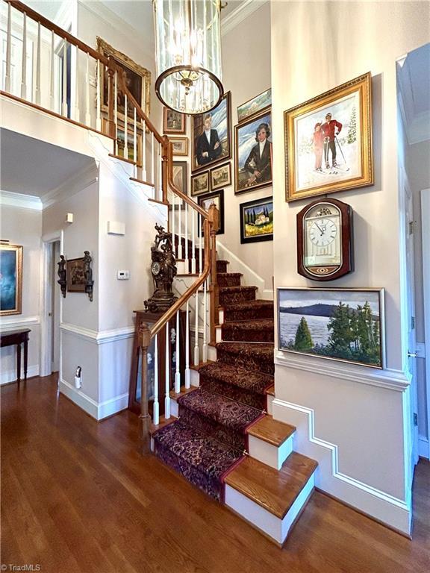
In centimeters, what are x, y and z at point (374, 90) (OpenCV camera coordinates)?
(94, -115, 149)

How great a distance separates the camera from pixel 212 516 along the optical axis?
1565 mm

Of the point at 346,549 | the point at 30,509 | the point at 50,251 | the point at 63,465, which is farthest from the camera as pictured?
the point at 50,251

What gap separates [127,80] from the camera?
160 inches

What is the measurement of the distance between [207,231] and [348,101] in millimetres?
1628

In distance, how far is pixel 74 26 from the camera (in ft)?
11.9

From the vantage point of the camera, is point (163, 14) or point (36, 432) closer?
point (163, 14)

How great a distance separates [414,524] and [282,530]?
829 millimetres

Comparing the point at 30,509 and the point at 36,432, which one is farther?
the point at 36,432

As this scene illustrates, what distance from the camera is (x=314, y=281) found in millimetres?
1726

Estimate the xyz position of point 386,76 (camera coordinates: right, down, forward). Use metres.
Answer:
(0.98, -1.20, 1.45)

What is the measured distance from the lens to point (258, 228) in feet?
11.7

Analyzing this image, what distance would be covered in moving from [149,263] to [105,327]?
36.7 inches

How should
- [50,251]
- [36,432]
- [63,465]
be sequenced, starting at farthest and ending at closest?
[50,251] → [36,432] → [63,465]

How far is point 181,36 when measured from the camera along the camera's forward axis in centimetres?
137

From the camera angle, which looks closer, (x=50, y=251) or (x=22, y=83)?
(x=22, y=83)

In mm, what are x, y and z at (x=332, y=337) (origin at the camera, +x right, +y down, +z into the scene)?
(754, 328, 1621)

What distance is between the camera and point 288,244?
1.86 metres

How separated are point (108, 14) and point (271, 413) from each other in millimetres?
5936

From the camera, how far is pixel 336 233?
1.58m

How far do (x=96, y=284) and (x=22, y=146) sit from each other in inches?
57.2

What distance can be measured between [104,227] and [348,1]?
261 centimetres

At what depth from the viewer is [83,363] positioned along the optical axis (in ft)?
9.83
